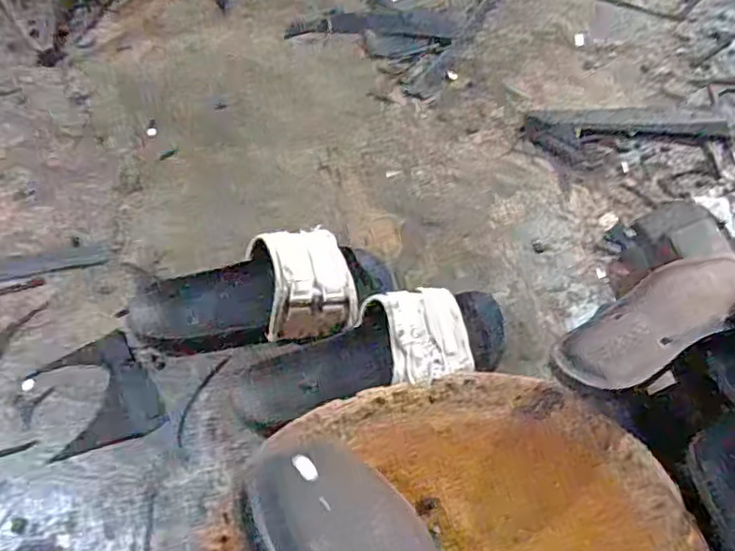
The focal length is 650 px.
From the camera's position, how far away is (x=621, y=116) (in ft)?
2.639

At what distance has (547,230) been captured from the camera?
0.717 m

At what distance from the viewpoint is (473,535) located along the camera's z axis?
467mm

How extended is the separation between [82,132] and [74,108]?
49 millimetres

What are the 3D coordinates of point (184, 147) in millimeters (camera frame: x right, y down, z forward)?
(-224, -157, 808)

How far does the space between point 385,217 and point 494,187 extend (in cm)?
13.8

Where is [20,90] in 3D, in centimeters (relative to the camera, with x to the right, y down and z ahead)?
(-47.3, -25.3, 90.8)

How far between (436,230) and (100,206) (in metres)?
0.396

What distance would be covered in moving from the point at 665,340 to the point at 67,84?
820 millimetres

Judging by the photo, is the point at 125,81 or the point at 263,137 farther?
the point at 125,81

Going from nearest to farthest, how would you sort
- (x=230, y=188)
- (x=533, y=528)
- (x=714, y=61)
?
(x=533, y=528) < (x=230, y=188) < (x=714, y=61)

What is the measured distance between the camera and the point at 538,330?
0.639 meters

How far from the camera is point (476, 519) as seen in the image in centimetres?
47.1

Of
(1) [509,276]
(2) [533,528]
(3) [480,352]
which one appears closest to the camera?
(2) [533,528]

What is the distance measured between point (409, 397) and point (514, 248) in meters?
0.265

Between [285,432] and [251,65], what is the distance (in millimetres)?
573

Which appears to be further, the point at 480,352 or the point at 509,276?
the point at 509,276

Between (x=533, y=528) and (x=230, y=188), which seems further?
(x=230, y=188)

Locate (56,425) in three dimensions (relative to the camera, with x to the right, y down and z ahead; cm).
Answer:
(-28.6, 13.9, 61.3)

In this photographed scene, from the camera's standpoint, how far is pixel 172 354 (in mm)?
642

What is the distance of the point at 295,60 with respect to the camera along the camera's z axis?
0.895 meters

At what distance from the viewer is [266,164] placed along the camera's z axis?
0.768 metres

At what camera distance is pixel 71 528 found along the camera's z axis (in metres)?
0.557
